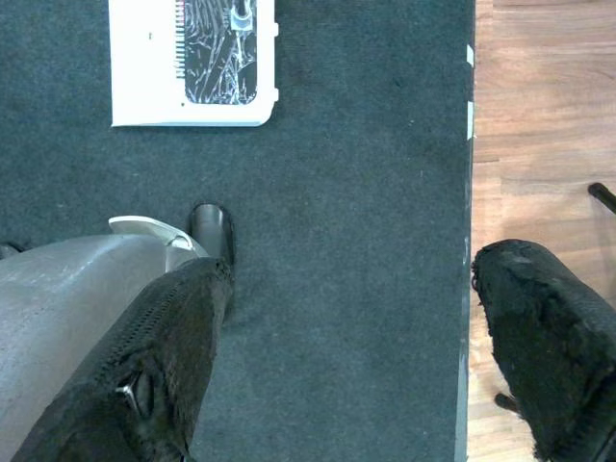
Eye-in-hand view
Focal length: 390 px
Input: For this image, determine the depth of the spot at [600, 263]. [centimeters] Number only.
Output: 71.9
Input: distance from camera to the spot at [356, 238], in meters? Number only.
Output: 0.624
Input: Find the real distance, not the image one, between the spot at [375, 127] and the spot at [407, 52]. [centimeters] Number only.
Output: 12.2
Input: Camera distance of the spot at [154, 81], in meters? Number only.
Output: 0.529
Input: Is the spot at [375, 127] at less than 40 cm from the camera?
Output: no
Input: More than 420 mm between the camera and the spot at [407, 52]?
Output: yes
